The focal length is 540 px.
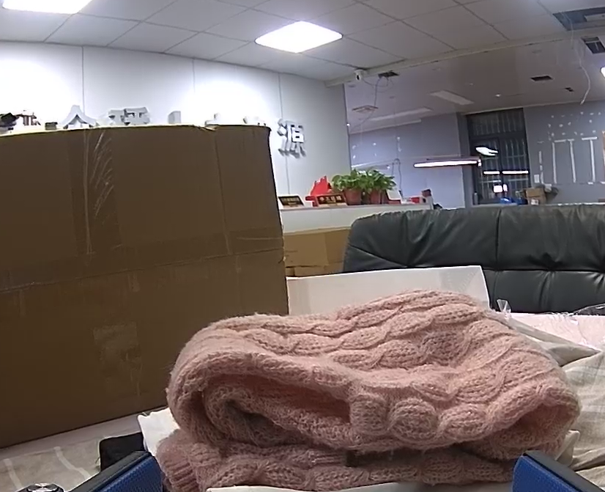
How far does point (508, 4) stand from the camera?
381.4cm

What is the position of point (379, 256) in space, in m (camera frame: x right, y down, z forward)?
(0.281, 0.038, 1.981)

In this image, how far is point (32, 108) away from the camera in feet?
11.84

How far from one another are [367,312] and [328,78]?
573.1 centimetres

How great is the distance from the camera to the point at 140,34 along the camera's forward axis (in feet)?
13.04

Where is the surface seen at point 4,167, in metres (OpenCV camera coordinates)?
(-0.259, -0.075, 0.423)

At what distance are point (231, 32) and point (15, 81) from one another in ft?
5.76

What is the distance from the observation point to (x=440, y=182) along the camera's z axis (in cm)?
558.6

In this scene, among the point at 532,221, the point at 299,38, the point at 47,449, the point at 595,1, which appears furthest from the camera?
the point at 299,38

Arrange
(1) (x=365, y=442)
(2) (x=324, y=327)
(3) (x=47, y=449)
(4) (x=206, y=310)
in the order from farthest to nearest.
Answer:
(4) (x=206, y=310) → (3) (x=47, y=449) → (2) (x=324, y=327) → (1) (x=365, y=442)

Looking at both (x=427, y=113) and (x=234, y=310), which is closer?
(x=234, y=310)

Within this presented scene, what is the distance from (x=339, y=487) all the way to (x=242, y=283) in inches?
13.89

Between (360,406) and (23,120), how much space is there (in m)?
3.80

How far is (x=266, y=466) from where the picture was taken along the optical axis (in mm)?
220

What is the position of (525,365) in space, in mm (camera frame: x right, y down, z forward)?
(110, 57, 248)

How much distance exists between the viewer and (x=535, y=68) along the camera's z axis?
16.352ft

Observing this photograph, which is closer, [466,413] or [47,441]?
[466,413]

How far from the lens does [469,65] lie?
5.16m

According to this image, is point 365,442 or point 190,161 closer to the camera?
point 365,442

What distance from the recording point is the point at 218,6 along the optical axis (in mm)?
3709

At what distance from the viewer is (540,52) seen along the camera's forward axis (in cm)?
476.5

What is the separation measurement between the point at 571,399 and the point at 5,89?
4.16 metres

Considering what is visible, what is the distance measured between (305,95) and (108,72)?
2.18m
